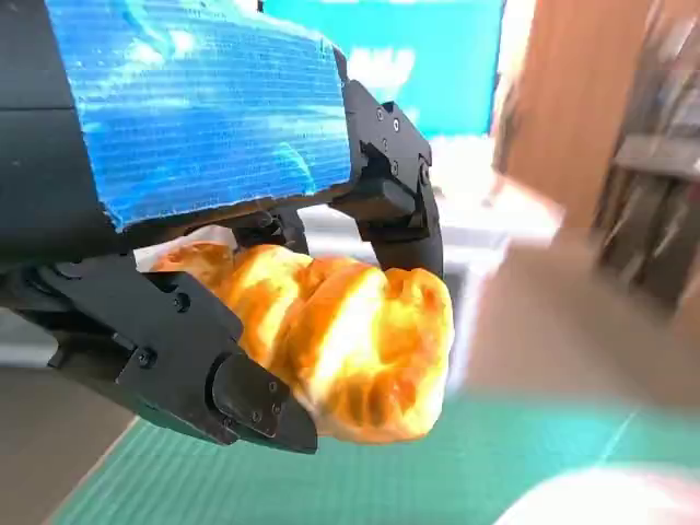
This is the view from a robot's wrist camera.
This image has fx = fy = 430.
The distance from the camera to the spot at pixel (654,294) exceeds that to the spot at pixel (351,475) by one hundred ninety-one centimetres.
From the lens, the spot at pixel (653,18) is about two hundred forty-two centimetres away.
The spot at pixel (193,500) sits twenty-seven centimetres from the camera.
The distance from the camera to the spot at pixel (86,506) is twenty-six centimetres.
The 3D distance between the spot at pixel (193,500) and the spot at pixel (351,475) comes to eleven centimetres.
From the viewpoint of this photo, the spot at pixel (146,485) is twenty-eight centimetres away.
